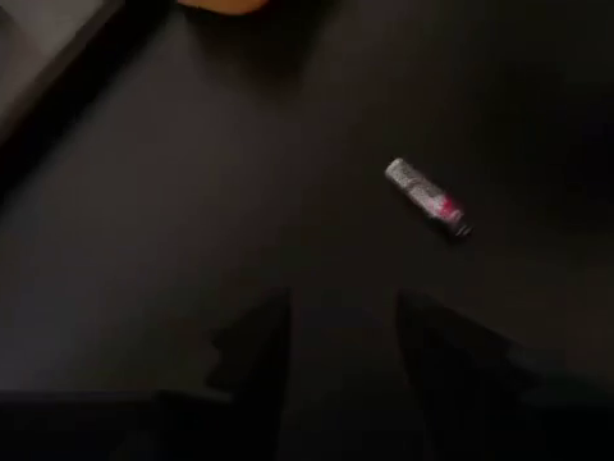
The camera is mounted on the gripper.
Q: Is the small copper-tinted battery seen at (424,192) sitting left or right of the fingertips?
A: The answer is right.
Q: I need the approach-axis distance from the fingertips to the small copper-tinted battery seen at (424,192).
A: 0.078m ahead.
